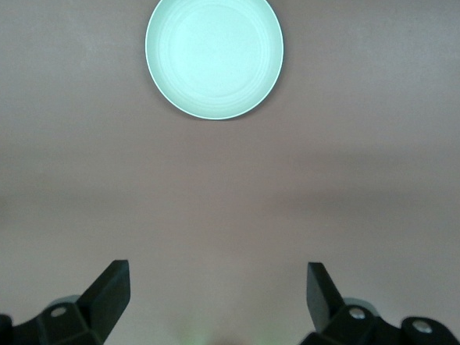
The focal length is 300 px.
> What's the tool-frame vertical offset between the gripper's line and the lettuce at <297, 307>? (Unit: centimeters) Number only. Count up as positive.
No lettuce visible.
> Point to the green plate, then give the depth in centimeters.
<214, 46>, 51.2 centimeters
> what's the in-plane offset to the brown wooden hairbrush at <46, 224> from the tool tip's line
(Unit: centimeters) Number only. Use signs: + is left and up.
Brown wooden hairbrush not found.
